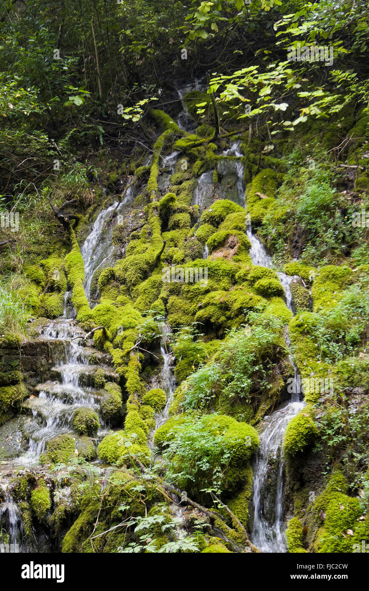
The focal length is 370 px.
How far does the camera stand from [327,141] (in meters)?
8.66

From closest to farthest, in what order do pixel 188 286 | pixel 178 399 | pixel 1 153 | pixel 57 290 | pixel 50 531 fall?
pixel 50 531
pixel 178 399
pixel 188 286
pixel 57 290
pixel 1 153

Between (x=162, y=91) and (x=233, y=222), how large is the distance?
26.0ft

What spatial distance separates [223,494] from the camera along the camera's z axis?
4488 mm

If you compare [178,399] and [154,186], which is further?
[154,186]

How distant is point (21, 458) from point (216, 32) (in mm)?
12707

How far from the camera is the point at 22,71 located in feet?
36.0

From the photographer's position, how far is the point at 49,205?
33.8 feet

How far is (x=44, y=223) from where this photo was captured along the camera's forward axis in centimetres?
1005

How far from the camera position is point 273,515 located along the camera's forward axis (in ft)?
14.3

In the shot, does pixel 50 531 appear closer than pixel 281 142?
Yes

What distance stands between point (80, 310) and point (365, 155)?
269 inches

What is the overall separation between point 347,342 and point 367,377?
0.75 m

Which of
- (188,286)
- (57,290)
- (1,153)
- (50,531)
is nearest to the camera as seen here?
(50,531)

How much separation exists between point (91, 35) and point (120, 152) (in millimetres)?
3739

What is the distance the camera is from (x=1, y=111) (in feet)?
29.6

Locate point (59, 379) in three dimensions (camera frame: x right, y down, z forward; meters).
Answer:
(-2.24, 1.50, 6.73)

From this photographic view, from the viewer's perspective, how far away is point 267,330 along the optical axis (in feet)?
18.0

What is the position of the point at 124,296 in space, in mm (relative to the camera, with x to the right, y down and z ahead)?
(-1318, 23, 8211)

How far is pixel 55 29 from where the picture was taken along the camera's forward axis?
507 inches

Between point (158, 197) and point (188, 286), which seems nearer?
point (188, 286)

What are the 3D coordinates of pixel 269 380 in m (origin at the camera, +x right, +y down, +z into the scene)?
(1.20, 1.21, 5.31)

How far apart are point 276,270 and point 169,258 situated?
2472 mm
